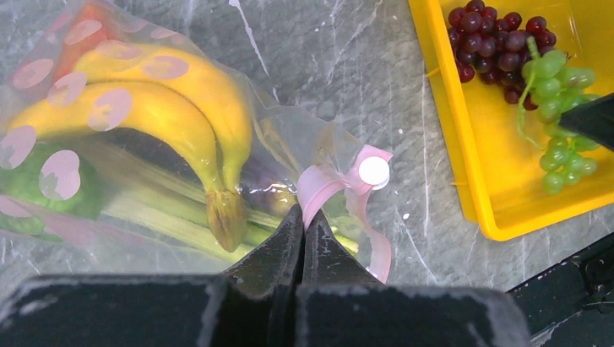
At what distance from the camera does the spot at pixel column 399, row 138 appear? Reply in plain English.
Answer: The spot at pixel column 399, row 138 appears at a camera distance of 40.5 centimeters.
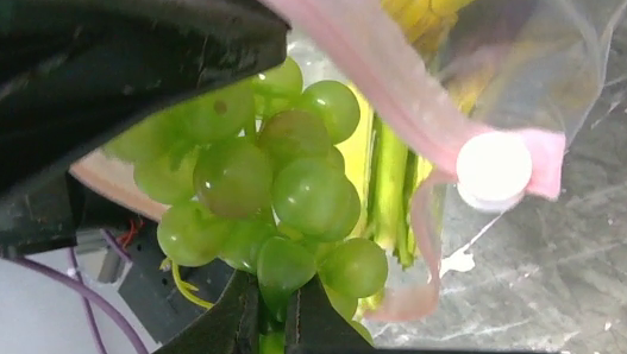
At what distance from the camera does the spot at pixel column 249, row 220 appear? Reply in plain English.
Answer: The spot at pixel column 249, row 220 appears at a camera distance of 13.0 centimeters.
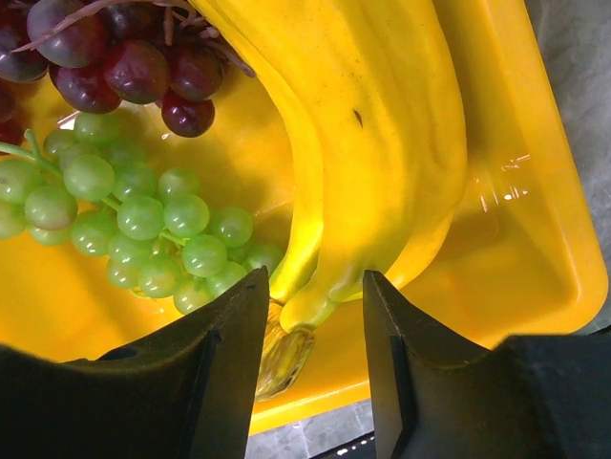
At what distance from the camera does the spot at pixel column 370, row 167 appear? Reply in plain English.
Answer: The spot at pixel column 370, row 167 appears at a camera distance of 12.1 centimeters.
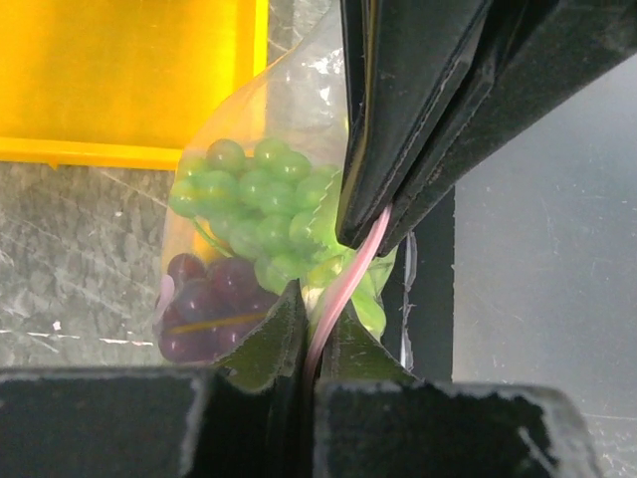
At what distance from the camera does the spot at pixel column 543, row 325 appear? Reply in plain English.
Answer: The spot at pixel column 543, row 325 appears at a camera distance of 46.0 centimeters.
